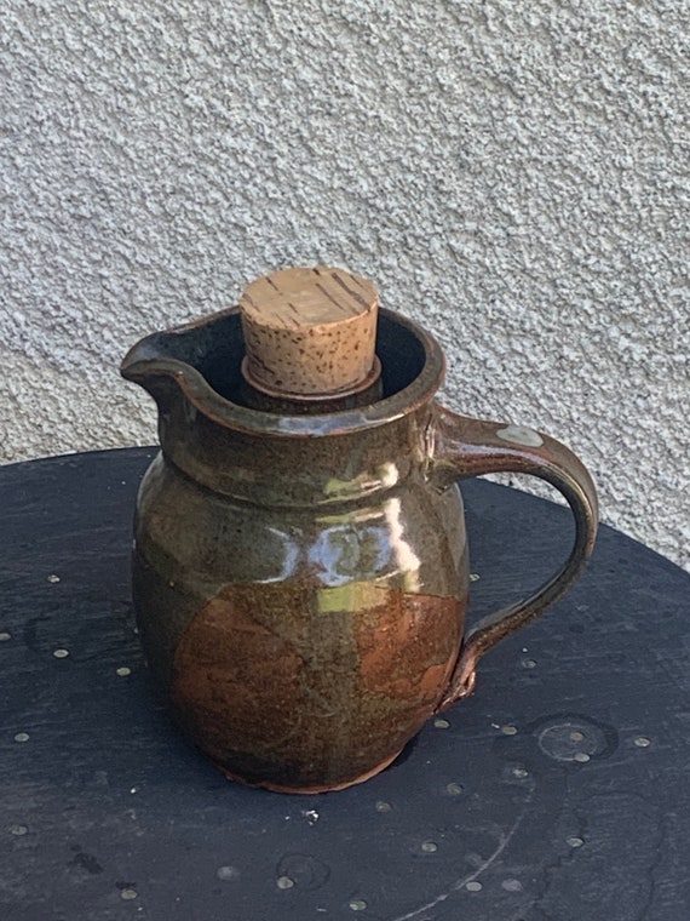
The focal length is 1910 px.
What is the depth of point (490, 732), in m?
0.712
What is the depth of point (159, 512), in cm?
64.7
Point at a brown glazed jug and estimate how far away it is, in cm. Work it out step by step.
Location: (317, 555)
Edge pixels: (303, 791), (383, 312)
Size in the image = √((383 - 303)² + (791 - 312)²) = 486 px
True size ≈ 16.2 cm
Depth = focal length × true size / size in the image = 1910 × 16.2 / 486 = 63.7 cm
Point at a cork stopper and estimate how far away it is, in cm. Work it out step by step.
Location: (310, 333)
Edge pixels: (243, 331), (375, 333)
Size in the image = √((375 - 243)² + (333 - 331)²) = 132 px
True size ≈ 4.4 cm
Depth = focal length × true size / size in the image = 1910 × 4.4 / 132 = 63.7 cm
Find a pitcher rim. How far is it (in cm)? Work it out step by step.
Location: (289, 421)
Edge pixels: (120, 372), (435, 392)
Size in the image = √((435 - 120)² + (392 - 372)²) = 316 px
True size ≈ 10.2 cm
Depth = focal length × true size / size in the image = 1910 × 10.2 / 316 = 61.7 cm
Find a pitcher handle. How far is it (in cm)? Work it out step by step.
Location: (523, 457)
Edge pixels: (472, 690), (511, 425)
Size in the image = √((511 - 472)² + (690 - 425)²) = 268 px
True size ≈ 9.1 cm
Depth = focal length × true size / size in the image = 1910 × 9.1 / 268 = 64.9 cm
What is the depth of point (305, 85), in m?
0.905
